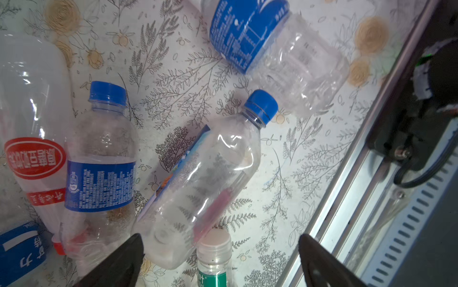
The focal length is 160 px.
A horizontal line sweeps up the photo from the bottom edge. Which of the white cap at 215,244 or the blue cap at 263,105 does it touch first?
the white cap

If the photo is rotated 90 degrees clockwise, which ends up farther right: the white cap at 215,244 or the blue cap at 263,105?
the blue cap

